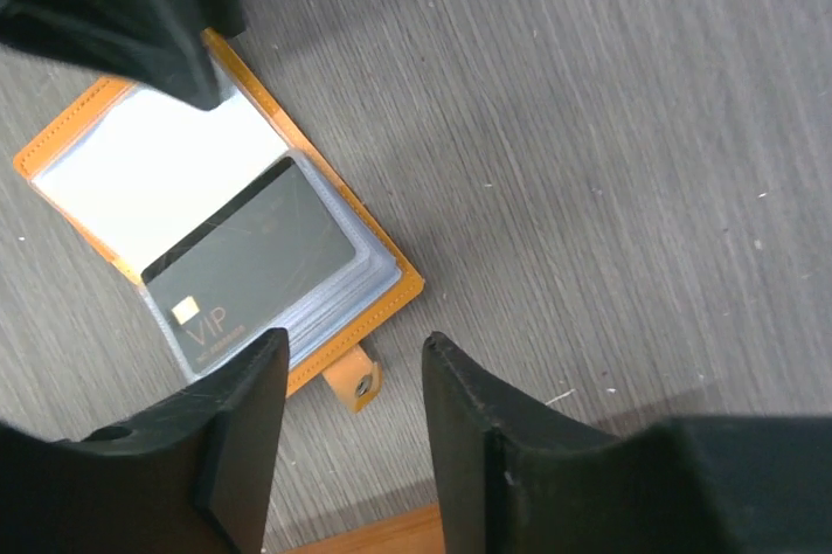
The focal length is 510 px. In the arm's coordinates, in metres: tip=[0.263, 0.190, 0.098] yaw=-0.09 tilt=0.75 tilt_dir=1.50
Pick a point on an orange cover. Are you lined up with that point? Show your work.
Orange cover: at (81, 116)
Going straight down, the gripper lands at: (357, 300)
Gap right in the picture ≈ -0.121 m
Gap up in the picture ≈ 0.080 m
Picture right, in the arm's axes = (cos(yaw), sin(yaw)) = (cos(-0.09), sin(-0.09)) = (0.996, -0.090)
Picture up, in the arm's axes = (-sin(yaw), cos(yaw)) = (0.090, 0.996)
Move = gap right × picture right + gap up × picture up = -0.121 × (0.996, -0.090) + 0.080 × (0.090, 0.996) = (-0.113, 0.091) m
Goal = tip + move = (0.263, 0.190) + (-0.113, 0.091) = (0.150, 0.281) m
Length of the move = √((-0.113)² + 0.091²) = 0.145 m
Lined up (within 0.02 m)? 0.145 ≥ 0.02, so no
